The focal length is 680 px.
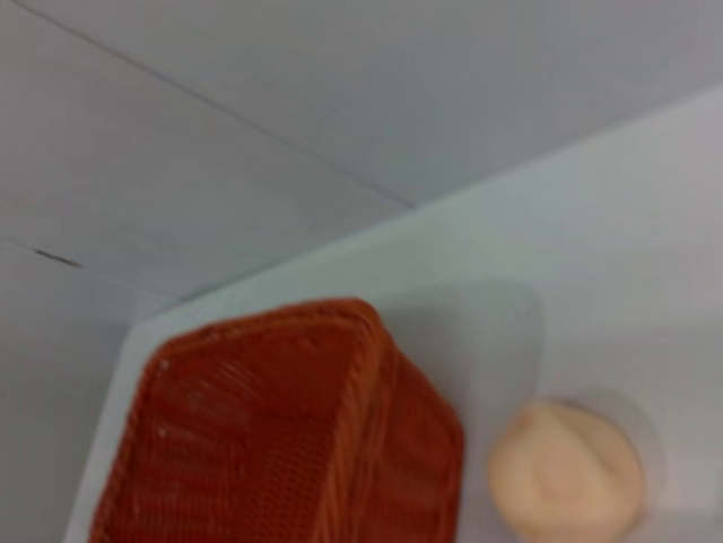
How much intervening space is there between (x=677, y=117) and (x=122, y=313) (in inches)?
27.17

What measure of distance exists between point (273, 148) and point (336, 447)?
0.717ft

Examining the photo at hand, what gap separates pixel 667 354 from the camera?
285 mm

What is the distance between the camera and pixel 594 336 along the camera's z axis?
0.32 meters

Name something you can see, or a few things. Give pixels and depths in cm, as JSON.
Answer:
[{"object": "pastry", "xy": [565, 468], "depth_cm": 26.1}, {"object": "basket", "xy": [284, 442], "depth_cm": 47.9}]

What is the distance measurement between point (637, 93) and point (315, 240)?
0.29 m

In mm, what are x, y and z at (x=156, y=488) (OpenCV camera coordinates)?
(-152, 153, 492)

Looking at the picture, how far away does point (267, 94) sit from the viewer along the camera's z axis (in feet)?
1.25

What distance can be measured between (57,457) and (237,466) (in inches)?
19.96

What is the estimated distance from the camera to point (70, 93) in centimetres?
41.2

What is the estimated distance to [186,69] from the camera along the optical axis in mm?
372

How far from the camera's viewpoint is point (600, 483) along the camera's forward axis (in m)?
0.26

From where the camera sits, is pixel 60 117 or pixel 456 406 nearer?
pixel 456 406

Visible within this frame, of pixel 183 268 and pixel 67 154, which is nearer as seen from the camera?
pixel 67 154

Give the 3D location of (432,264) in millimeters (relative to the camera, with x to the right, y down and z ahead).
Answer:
(40, -6, 435)

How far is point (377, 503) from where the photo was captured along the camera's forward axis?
28.8cm

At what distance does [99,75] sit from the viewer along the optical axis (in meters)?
0.39

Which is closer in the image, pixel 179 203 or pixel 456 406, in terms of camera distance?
pixel 456 406
